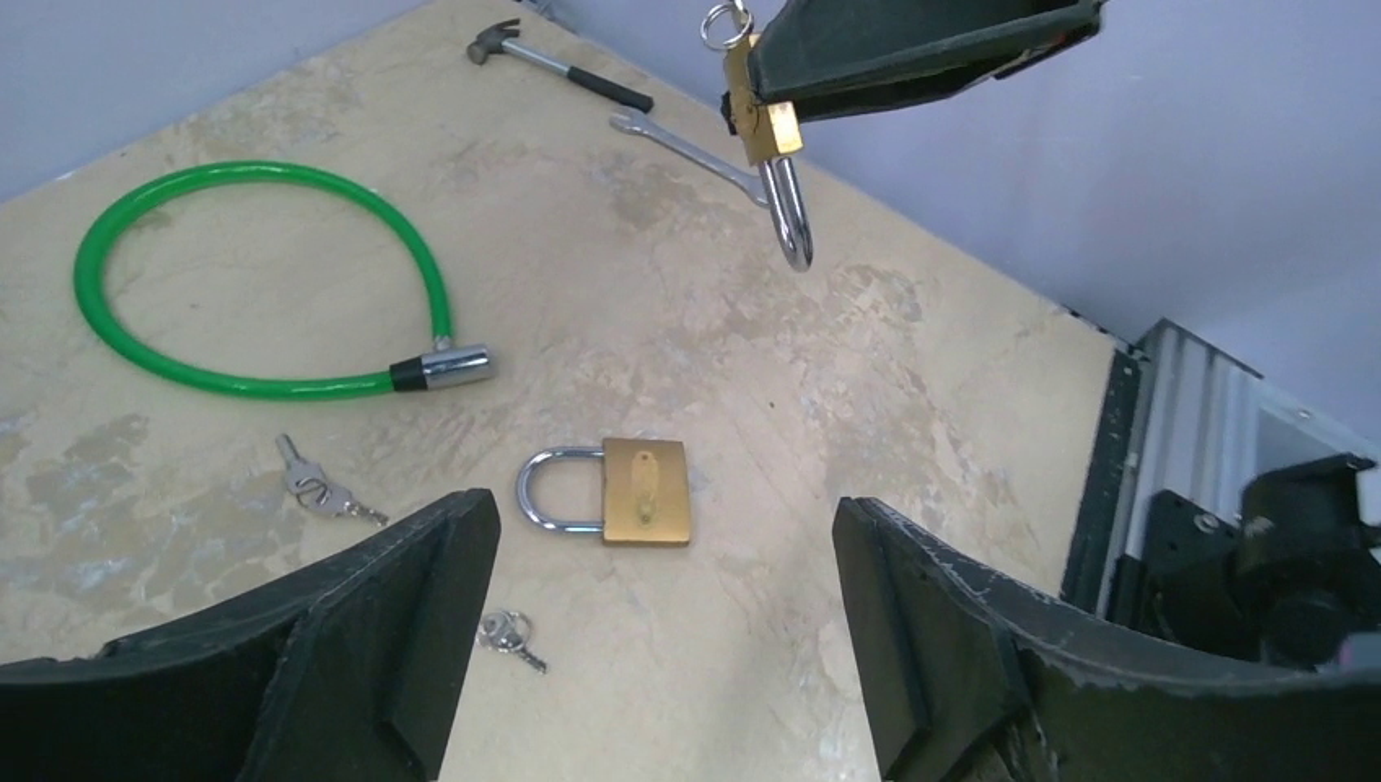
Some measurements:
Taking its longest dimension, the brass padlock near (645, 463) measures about 100 millimetres.
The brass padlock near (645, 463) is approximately 59 millimetres in width.
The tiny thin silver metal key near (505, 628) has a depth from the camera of 369 millimetres.
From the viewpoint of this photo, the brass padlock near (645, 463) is 425 millimetres away.
